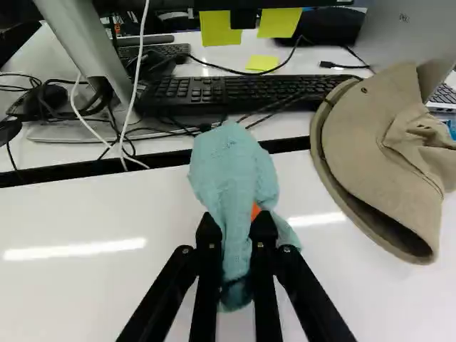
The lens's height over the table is 7.6 inches.
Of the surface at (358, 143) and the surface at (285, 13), the surface at (358, 143) is lower.
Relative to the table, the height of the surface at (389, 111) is 1.4 inches.
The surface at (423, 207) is 1.3 inches above the table.
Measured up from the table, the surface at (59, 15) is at 6.2 inches.
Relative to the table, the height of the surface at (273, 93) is 1.2 inches.
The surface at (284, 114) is 0.0 inches above the table.
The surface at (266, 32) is 3.4 inches above the table.
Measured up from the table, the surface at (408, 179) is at 1.2 inches.
